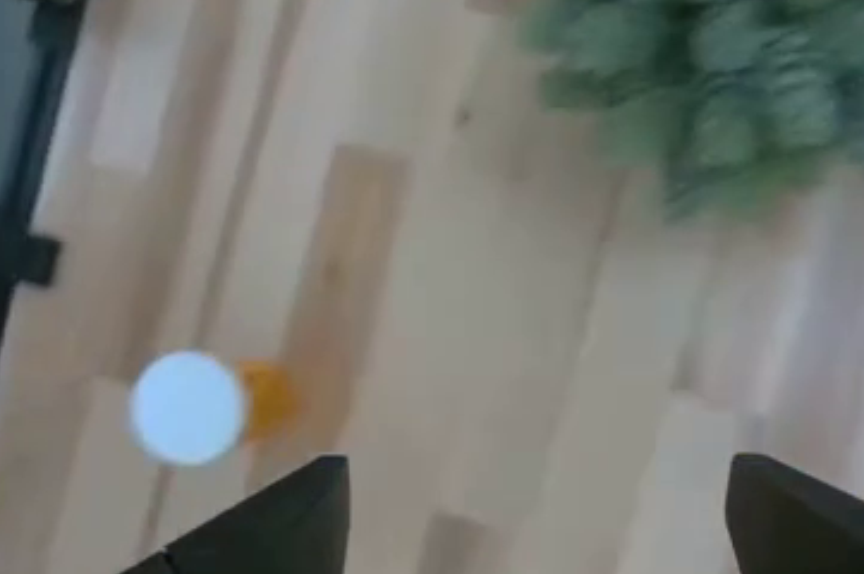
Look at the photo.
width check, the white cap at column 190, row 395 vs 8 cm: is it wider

No

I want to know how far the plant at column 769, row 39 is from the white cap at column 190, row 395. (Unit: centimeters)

Around 24.3 cm.

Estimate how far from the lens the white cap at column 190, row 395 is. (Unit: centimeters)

It's roughly 31.1 cm from the lens.

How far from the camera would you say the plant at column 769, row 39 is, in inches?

Approximately 8.9 in.

